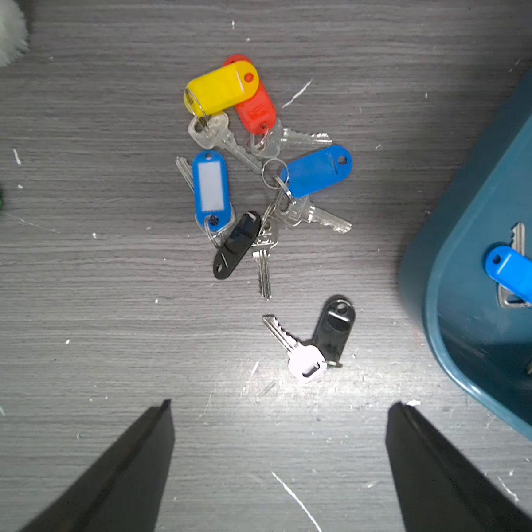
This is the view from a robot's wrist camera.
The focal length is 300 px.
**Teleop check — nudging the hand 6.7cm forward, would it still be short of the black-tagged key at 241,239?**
Yes

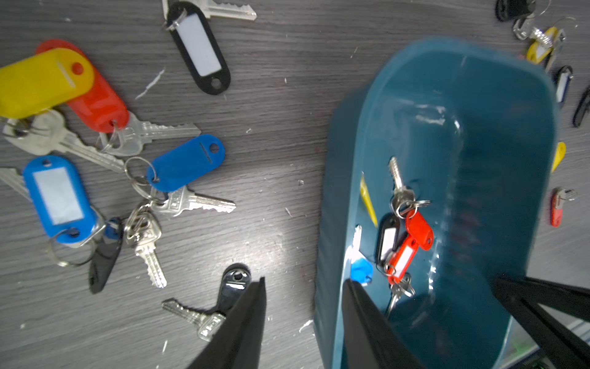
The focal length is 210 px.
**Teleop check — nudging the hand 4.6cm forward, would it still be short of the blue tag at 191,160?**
Yes

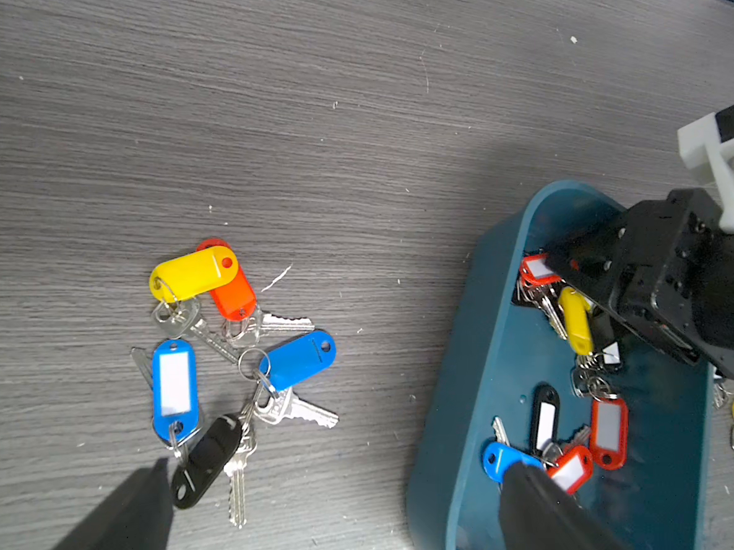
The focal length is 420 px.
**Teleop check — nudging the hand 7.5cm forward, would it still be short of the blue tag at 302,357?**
Yes

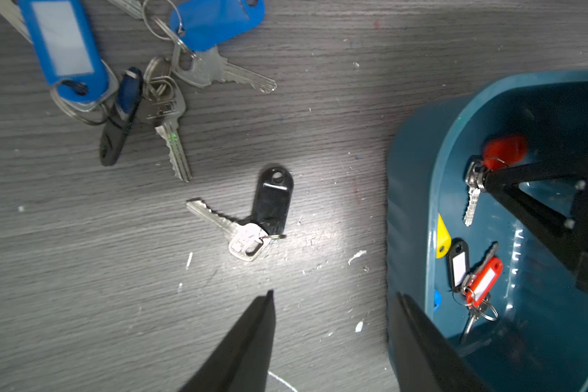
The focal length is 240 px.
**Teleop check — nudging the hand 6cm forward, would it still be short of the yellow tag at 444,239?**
Yes

